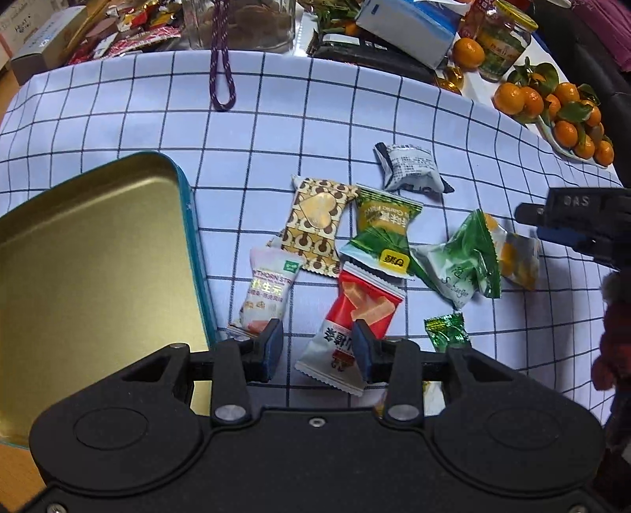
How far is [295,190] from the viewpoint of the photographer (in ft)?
0.732

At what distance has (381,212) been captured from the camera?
0.641ft

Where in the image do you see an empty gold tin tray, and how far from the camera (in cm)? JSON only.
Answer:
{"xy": [98, 257], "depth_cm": 19.1}

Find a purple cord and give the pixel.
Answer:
(221, 75)

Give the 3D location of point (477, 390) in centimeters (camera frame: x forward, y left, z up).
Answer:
(6.2, -4.1, -3.4)

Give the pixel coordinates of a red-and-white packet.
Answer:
(355,315)

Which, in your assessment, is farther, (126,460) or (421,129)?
(421,129)

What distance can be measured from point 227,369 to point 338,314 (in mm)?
117

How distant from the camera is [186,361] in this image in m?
0.083

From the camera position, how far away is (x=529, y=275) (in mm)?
212

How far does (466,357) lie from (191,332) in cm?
17.1

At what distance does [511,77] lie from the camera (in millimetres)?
302

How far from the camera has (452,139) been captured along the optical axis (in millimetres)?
259

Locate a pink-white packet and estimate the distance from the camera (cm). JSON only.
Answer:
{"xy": [268, 296], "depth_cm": 18.5}

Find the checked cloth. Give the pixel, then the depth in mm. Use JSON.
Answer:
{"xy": [355, 103], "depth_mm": 237}

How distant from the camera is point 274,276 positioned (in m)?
0.188

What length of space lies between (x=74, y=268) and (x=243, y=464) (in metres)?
0.240

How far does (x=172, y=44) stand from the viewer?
0.233 m

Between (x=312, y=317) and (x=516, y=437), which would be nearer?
(x=516, y=437)

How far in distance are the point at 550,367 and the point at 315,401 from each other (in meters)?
0.227

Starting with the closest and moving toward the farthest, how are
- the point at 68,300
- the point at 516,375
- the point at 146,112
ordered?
the point at 516,375
the point at 68,300
the point at 146,112

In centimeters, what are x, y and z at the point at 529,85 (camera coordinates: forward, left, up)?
(27.7, -29.2, 23.9)

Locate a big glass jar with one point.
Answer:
[240, 23]
